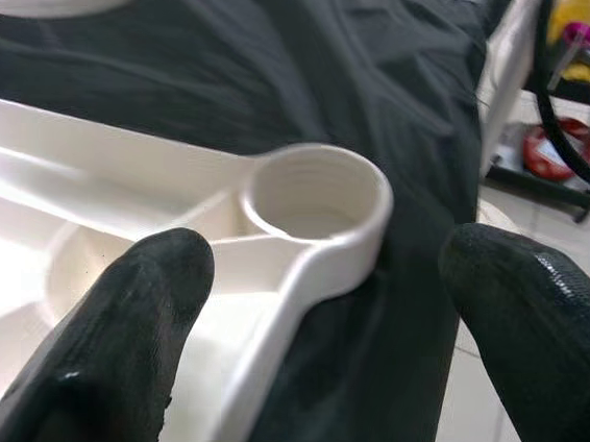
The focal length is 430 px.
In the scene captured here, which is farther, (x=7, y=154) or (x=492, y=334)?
(x=7, y=154)

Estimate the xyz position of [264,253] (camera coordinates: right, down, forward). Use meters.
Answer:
(-0.010, 0.010, 0.134)

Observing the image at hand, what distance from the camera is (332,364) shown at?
0.420ft

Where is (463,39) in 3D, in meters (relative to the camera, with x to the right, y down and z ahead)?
(0.113, -0.122, 0.286)

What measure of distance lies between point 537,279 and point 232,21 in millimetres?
275

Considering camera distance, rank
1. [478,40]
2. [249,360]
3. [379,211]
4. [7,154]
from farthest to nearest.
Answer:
1. [478,40]
2. [7,154]
3. [379,211]
4. [249,360]

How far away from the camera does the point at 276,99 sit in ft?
0.75

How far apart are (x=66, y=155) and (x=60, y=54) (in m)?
0.10

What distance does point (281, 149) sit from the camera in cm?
20.1

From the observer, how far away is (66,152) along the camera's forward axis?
0.20m

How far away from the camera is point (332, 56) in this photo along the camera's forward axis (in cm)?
25.5

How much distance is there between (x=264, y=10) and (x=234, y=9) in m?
0.02

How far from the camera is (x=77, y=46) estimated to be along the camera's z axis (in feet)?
0.87

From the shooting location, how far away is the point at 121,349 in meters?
0.06

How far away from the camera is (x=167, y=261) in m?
0.08

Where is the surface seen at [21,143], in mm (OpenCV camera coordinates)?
(-135, -38, 208)

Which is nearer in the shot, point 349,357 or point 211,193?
point 349,357

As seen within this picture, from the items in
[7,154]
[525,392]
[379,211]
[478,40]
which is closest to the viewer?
[525,392]

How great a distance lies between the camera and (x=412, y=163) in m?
0.20

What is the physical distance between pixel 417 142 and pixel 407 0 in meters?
0.18

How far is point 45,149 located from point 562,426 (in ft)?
0.73

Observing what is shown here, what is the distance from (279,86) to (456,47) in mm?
124

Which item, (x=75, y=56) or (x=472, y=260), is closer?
(x=472, y=260)
